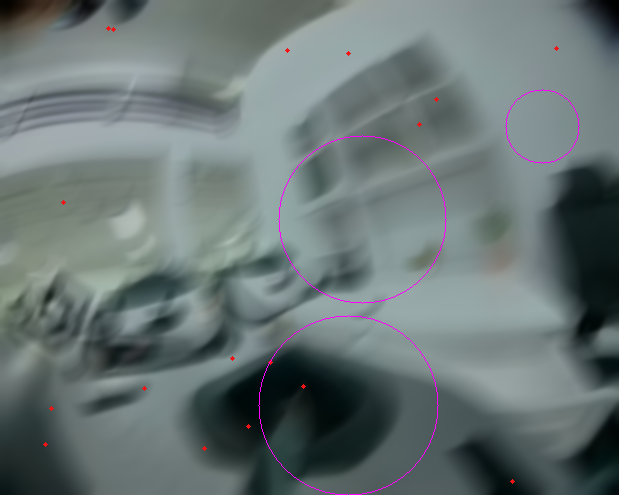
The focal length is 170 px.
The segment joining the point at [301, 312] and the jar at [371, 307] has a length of 0.315 meters.
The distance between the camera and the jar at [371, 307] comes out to 0.555 meters.
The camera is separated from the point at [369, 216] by 1.005 meters.
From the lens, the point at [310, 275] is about 1.461 meters away.
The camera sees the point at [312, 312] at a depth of 0.697 meters.
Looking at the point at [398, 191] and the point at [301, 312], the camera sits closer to the point at [301, 312].
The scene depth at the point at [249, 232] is 4.127 meters.
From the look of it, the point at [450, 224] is 0.753 meters from the camera.
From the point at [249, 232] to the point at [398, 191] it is 3.793 meters.
